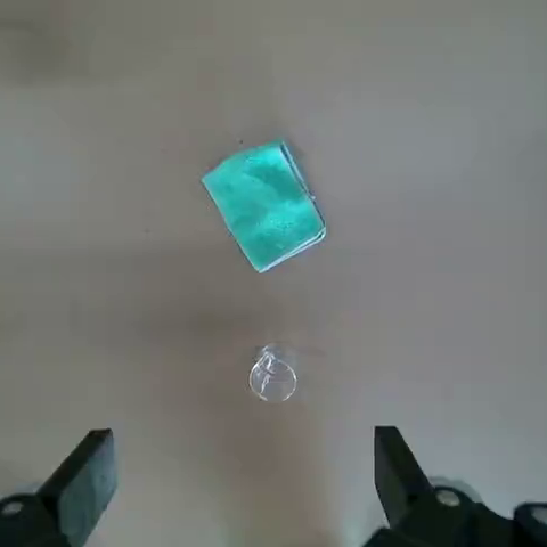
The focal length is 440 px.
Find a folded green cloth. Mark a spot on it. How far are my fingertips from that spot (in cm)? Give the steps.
Where the fingertips would meet: at (248, 430), depth ≈ 15.6 cm
Folded green cloth: at (262, 206), depth ≈ 57.2 cm
Forward = object depth - fingertip depth = 57.2 - 15.6 = 41.6 cm
Right of the fingertips ≈ -0.5 cm
Down from the fingertips ≈ -14.3 cm
Distance = √(forward² + right² + down²) = √(41.6² + (-0.5)² + (-14.3)²) = 44.0 cm
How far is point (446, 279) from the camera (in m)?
0.586
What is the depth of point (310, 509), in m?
0.669
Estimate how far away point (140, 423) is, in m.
0.665
